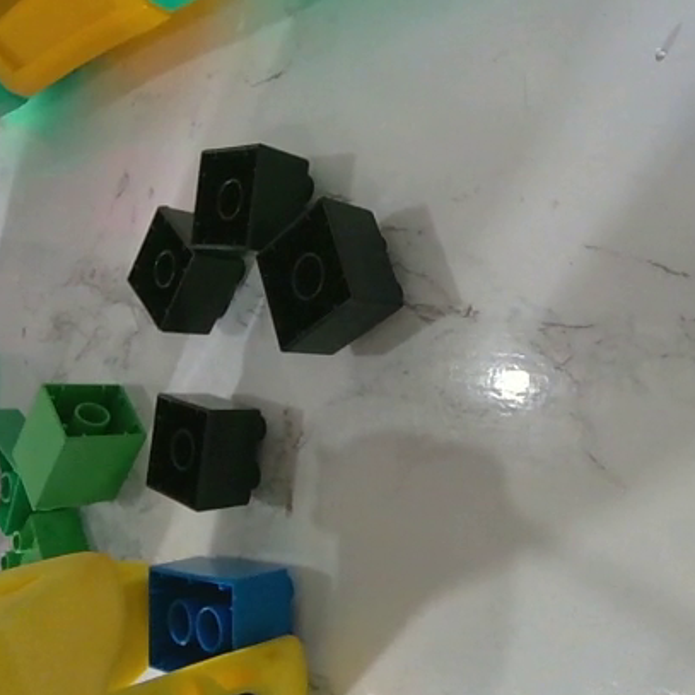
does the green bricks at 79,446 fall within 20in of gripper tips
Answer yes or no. yes
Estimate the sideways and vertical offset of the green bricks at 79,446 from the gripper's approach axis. left 5.5in / down 2.8in
